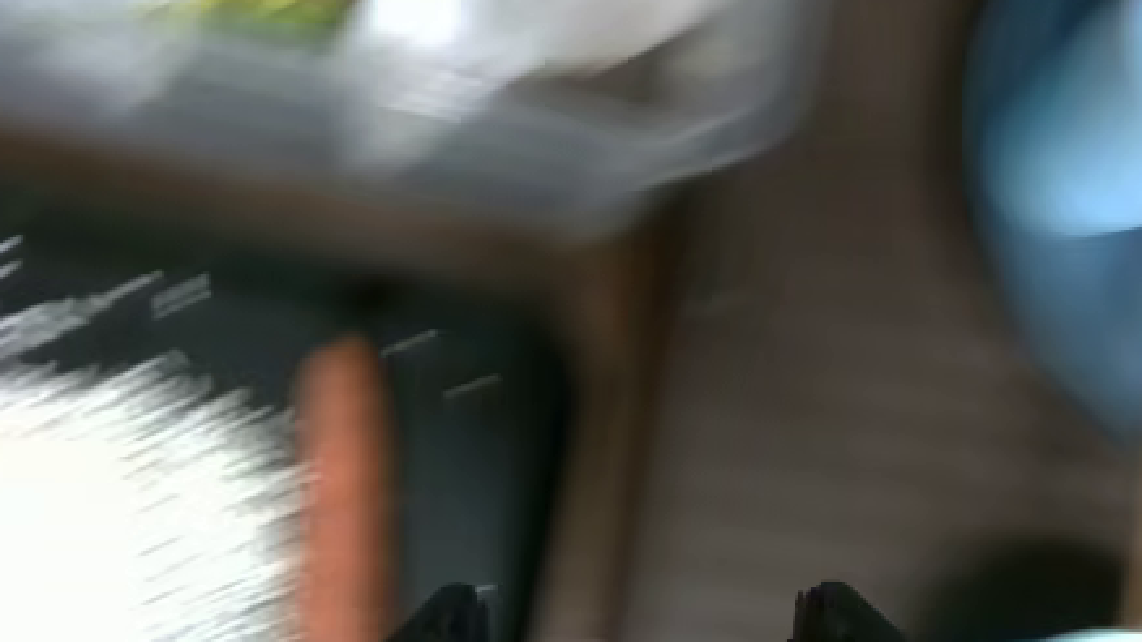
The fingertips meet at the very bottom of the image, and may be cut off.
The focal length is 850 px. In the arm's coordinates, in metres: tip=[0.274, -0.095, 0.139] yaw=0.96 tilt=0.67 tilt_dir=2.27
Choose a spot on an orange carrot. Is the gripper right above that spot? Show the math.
Orange carrot: pixel (337, 523)
Going straight down, the gripper lands at: (527, 542)
Error right in the image ~ -0.049 m
Error up in the image ~ 0.006 m
Image right, in the arm's axes = (cos(yaw), sin(yaw)) = (cos(0.96), sin(0.96)) = (0.574, 0.819)
Image up, in the arm's axes = (-sin(yaw), cos(yaw)) = (-0.819, 0.574)
Move = error right * image right + error up * image up = -0.049 * (0.574, 0.819) + 0.006 * (-0.819, 0.574) = (-0.033, -0.037) m
New position = tip + move = (0.274, -0.095) + (-0.033, -0.037) = (0.241, -0.132) m
Length of the move = sqrt((-0.033)**2 + (-0.037)**2) = 0.050 m
Lined up (within 0.02 m)? 0.050 >= 0.02, so no
